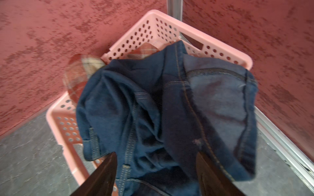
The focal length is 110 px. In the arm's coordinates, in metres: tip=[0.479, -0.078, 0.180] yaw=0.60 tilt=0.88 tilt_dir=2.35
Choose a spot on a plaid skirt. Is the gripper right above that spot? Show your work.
Plaid skirt: at (76, 76)
Spot straight below the gripper: (164, 152)
Gap right in the image ≈ -0.159 m
Gap up in the image ≈ 0.123 m
Image right, in the arm's axes = (cos(yaw), sin(yaw)) = (cos(0.60), sin(0.60)) = (0.825, 0.565)
Image up, in the arm's axes = (-sin(yaw), cos(yaw)) = (-0.565, 0.825)
Move = gap right · image right + gap up · image up = -0.159 · (0.825, 0.565) + 0.123 · (-0.565, 0.825) = (-0.201, 0.012) m
New position = tip + move = (0.479, -0.078) + (-0.201, 0.012) = (0.278, -0.066) m
Length of the move = √((-0.201)² + 0.012²) = 0.201 m
Lined up (within 0.02 m)? 0.201 ≥ 0.02, so no
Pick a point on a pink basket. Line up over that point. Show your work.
Pink basket: at (152, 25)
Spot straight below the gripper: (164, 152)
Gap right in the image ≈ -0.022 m
Gap up in the image ≈ 0.290 m
Image right, in the arm's axes = (cos(yaw), sin(yaw)) = (cos(0.60), sin(0.60)) = (0.825, 0.565)
Image up, in the arm's axes = (-sin(yaw), cos(yaw)) = (-0.565, 0.825)
Move = gap right · image right + gap up · image up = -0.022 · (0.825, 0.565) + 0.290 · (-0.565, 0.825) = (-0.182, 0.227) m
New position = tip + move = (0.479, -0.078) + (-0.182, 0.227) = (0.297, 0.149) m
Length of the move = √((-0.182)² + 0.227²) = 0.291 m
Lined up before the move (within 0.02 m)? 0.291 ≥ 0.02, so no
